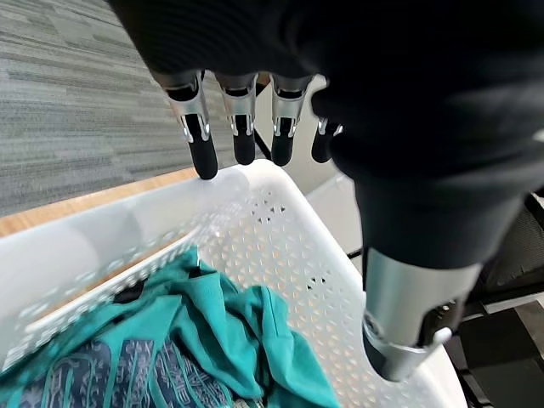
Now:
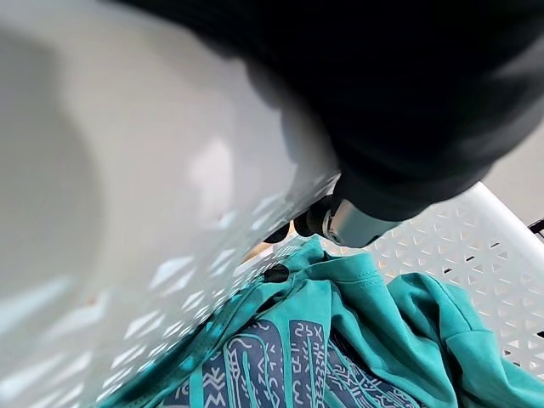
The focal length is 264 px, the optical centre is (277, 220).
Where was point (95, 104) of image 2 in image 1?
out of view
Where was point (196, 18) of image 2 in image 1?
out of view
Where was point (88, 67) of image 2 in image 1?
out of view
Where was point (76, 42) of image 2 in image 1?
out of view
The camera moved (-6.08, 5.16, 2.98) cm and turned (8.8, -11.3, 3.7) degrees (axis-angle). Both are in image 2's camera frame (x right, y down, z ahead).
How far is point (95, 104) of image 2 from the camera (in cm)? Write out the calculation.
Same point in image 1: out of view, so can't triangulate
Depth ~ 3.3 cm
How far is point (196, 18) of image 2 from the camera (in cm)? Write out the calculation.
Same point in image 1: out of view, so can't triangulate
Depth ~ 3.8 cm
